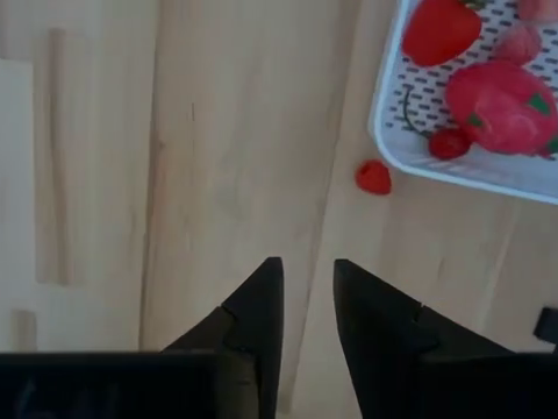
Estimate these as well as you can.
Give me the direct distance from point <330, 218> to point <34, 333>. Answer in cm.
27.8 cm.
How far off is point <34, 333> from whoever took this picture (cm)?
32.6 cm.
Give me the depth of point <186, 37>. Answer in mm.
266 mm.
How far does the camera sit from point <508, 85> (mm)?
218 mm.
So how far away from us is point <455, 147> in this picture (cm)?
25.0 cm.
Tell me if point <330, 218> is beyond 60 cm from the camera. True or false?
False.
